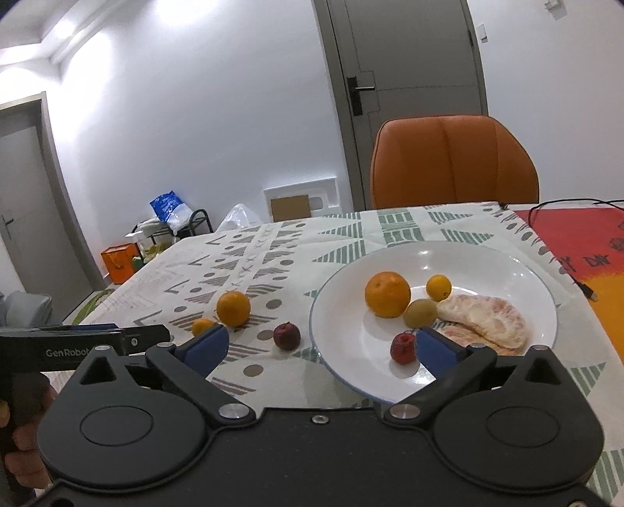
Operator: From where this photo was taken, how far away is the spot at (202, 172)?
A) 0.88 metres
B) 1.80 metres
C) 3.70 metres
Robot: B
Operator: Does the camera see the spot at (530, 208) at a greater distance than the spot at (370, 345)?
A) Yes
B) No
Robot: A
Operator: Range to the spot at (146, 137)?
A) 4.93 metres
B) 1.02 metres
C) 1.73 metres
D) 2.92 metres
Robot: C
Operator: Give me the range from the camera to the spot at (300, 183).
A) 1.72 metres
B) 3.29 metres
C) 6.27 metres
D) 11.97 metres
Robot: A
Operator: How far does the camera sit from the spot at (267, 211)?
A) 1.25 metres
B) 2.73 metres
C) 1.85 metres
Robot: C
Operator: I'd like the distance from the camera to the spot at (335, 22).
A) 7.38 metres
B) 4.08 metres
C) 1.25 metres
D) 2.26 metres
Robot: C
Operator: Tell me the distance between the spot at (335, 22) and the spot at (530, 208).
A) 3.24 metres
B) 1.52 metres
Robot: B
